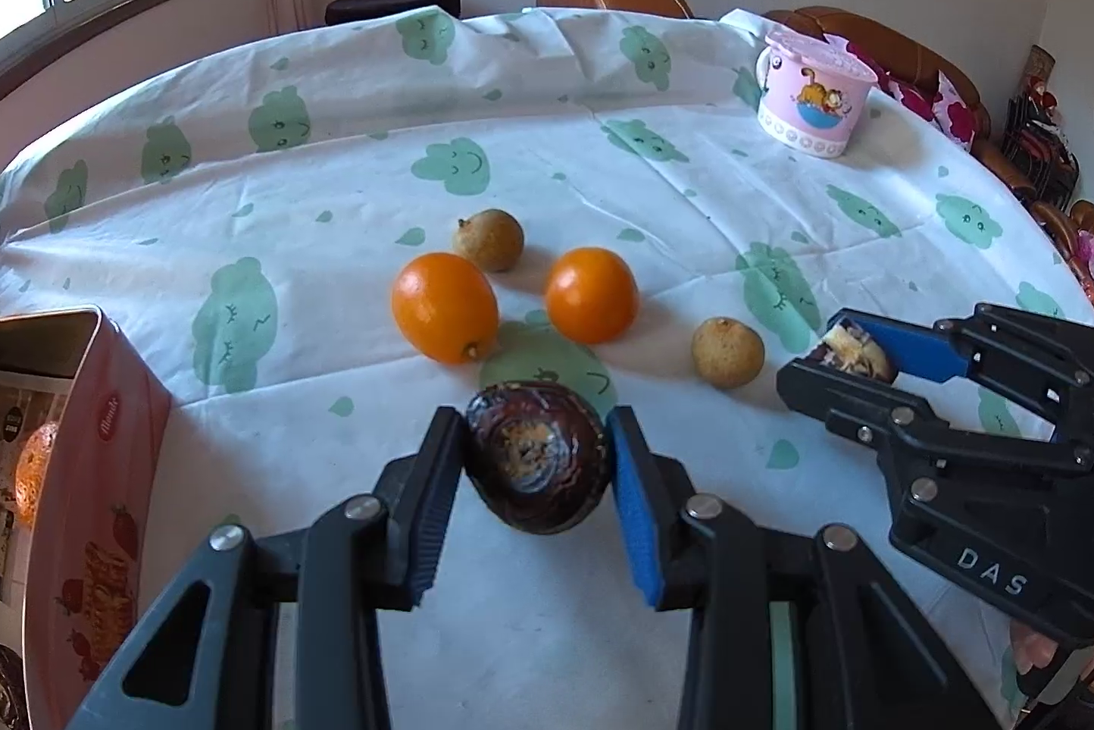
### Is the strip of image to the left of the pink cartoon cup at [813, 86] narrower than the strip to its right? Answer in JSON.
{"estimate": "no"}

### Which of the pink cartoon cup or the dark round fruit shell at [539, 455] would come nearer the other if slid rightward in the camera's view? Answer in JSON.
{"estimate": "the dark round fruit shell"}

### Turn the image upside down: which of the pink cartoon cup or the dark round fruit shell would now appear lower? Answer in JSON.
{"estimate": "the pink cartoon cup"}

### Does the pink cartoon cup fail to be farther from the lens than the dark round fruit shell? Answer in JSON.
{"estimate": "no"}

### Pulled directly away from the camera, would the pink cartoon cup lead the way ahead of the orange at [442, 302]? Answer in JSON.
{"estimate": "yes"}

